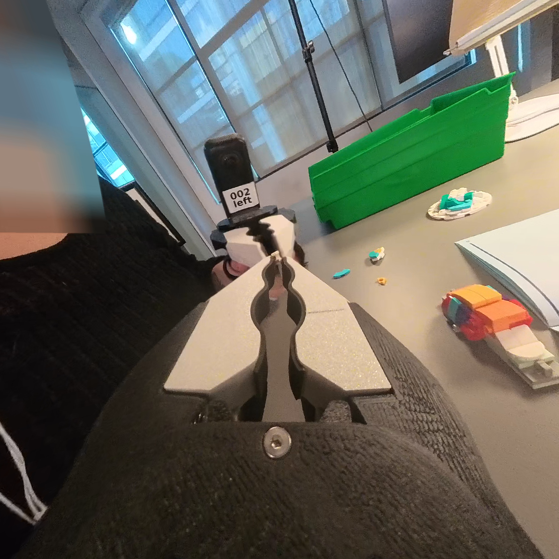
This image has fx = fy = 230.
Question: In this picture, how far from the camera is the surface at (550, 451), in meters?
Answer: 0.10 m

Question: In the actual world, the surface at (203, 57) is how far from the surface at (416, 95), in meters?
Answer: 2.22 m

Question: So how far away from us is the surface at (118, 202) in this picture, in meters?
Answer: 0.32 m

Question: What's the straight distance from the surface at (513, 397) over to the surface at (94, 13), in meters?
Answer: 4.02 m

Question: I need to know which of the surface at (416, 95) and the surface at (513, 397) is farther from the camera.
Answer: the surface at (416, 95)

Question: Estimate how far the surface at (550, 451) lies from the surface at (118, 202) in the physical scene. I need it in meters.
Answer: 0.45 m

